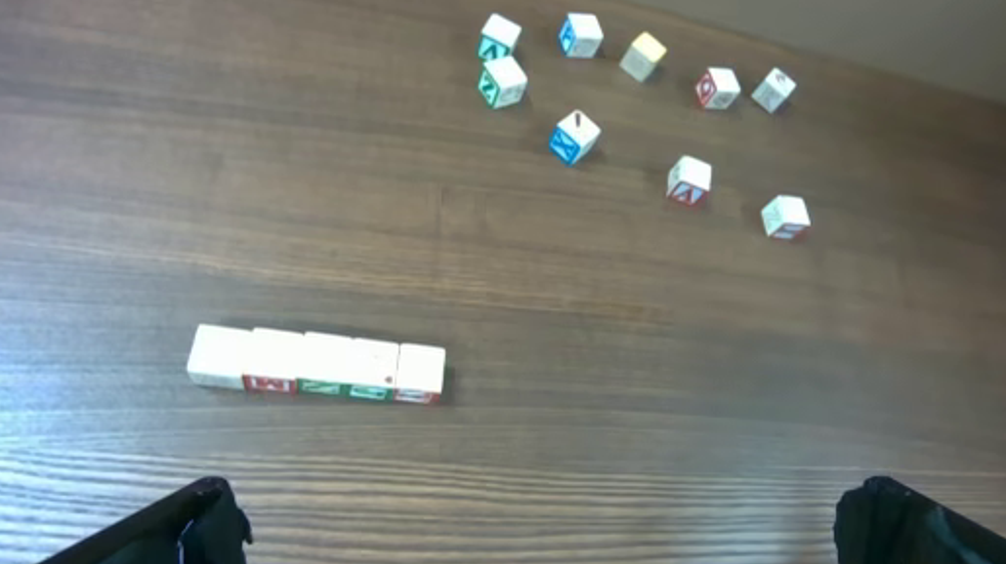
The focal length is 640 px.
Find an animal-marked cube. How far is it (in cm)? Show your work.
Location: (577, 135)
Endpoints: (557, 154), (591, 120)
Size in the image = √((591 − 557)² + (154 − 120)²) = 48 px
Actual size ≈ 4.2 cm
Distance = focal length × actual size / size in the image = 640 × 4.2 / 48 = 56.0 cm
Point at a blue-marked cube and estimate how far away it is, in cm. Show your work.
Location: (503, 79)
Endpoints: (479, 89), (523, 74)
Size in the image = √((523 − 479)² + (89 − 74)²) = 46 px
Actual size ≈ 4.2 cm
Distance = focal length × actual size / size in the image = 640 × 4.2 / 46 = 58.4 cm
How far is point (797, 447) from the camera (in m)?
0.518
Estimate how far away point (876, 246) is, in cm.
65.5
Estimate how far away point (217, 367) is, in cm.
37.3
